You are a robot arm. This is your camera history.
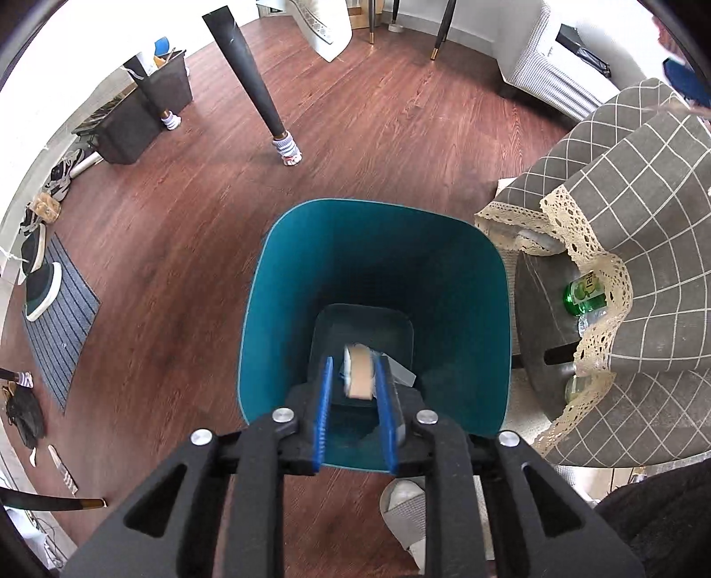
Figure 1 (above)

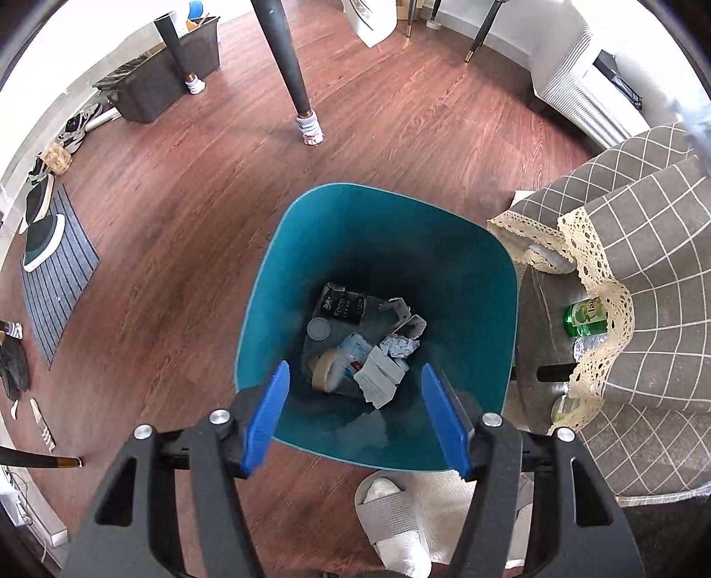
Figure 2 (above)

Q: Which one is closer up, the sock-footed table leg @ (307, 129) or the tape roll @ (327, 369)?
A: tape roll
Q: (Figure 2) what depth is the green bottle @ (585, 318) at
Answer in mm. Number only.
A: 331
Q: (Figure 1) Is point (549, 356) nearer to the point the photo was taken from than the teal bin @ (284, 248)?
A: no
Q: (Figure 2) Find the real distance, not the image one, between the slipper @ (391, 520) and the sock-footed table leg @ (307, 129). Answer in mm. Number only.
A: 793
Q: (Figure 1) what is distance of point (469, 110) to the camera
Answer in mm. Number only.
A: 718
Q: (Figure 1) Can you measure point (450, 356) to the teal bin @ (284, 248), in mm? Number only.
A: 238
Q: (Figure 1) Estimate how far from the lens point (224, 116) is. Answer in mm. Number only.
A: 665
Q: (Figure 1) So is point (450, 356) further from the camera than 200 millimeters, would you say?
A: yes
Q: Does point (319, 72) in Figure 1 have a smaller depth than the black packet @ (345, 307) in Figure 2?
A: no
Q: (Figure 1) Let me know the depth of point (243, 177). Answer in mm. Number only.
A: 588
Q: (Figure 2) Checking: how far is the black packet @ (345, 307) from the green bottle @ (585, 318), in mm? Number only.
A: 418
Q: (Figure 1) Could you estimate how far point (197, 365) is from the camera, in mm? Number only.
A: 459
